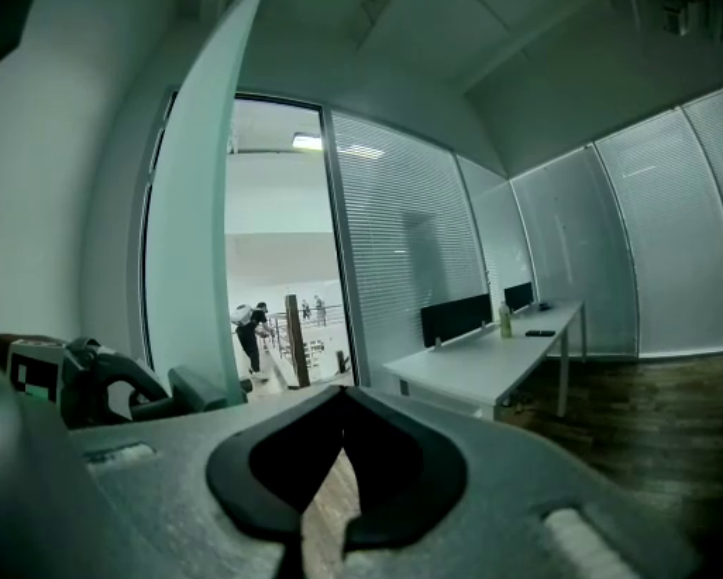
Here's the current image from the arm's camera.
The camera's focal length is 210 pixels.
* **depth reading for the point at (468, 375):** 78 centimetres
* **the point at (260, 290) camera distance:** 269 centimetres
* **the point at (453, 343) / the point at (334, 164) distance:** 127 centimetres
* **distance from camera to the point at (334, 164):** 107 centimetres
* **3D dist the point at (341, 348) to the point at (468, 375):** 272 centimetres
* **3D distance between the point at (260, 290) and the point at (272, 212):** 110 centimetres
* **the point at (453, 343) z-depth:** 126 centimetres
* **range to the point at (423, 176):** 143 centimetres
